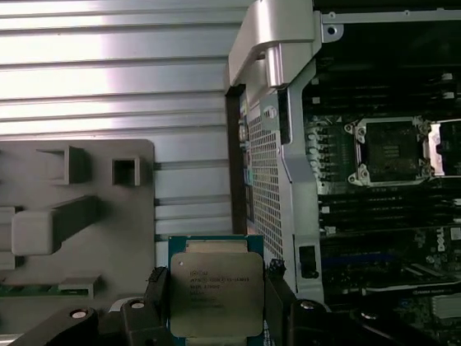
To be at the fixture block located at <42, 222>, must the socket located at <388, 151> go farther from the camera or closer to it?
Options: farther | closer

closer

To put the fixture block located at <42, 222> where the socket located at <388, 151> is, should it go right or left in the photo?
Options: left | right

right

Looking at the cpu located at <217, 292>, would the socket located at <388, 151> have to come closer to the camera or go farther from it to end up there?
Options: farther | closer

closer

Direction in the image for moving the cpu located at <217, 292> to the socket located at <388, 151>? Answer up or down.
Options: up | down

up

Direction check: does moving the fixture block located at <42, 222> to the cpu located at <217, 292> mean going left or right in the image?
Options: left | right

right

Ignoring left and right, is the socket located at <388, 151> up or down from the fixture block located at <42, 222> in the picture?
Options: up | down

up

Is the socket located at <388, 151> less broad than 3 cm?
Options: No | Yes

No

